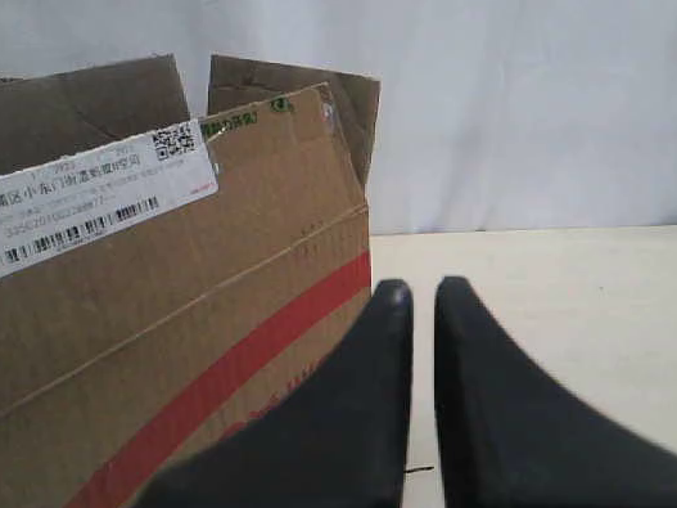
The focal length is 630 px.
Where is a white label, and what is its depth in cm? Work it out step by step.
Position in the image: (53, 207)
Opposite edges: (77, 155), (108, 234)
Apparent span = √((108 − 77)² + (234 − 155)²) = 85 px
True span ≈ 2.9 cm
Depth = focal length × true span / apparent span = 630 × 2.9 / 85 = 21.5 cm
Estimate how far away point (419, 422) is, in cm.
44.0
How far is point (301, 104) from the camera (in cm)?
30.5
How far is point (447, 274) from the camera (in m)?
0.633
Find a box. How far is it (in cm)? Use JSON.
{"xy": [156, 327], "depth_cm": 23.9}
